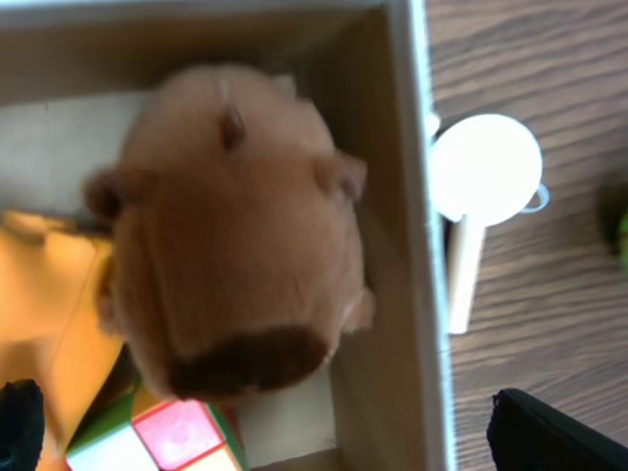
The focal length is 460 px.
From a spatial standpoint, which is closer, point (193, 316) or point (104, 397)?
point (193, 316)

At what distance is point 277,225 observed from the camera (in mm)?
104

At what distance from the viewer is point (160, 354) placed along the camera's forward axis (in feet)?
0.331

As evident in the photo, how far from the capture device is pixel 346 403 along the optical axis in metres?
0.204

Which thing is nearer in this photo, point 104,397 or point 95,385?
point 95,385

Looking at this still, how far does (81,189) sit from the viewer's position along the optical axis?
0.178 m

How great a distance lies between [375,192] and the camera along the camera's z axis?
13.7 cm

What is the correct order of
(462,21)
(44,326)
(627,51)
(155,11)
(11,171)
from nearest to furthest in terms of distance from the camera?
(155,11) → (44,326) → (11,171) → (462,21) → (627,51)

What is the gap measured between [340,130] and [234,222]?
6.8 centimetres

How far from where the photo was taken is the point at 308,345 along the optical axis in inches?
4.13

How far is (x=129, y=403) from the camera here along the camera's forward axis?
159 mm

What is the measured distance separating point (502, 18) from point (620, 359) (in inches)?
7.87

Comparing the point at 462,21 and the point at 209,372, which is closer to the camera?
the point at 209,372

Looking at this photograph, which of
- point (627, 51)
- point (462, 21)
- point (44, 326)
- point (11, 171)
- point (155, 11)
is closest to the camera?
point (155, 11)

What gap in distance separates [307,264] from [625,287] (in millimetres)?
239

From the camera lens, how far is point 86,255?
0.132 metres

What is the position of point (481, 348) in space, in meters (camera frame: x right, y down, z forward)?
(0.087, 0.060, 0.246)

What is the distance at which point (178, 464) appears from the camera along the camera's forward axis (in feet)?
0.501

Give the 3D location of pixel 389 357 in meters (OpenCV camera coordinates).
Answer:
(0.024, 0.039, 0.148)

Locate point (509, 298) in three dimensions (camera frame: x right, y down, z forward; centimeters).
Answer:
(10.1, 3.3, 24.7)

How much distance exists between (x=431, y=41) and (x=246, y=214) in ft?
0.515

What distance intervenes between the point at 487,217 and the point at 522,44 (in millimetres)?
87

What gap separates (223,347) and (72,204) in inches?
4.65
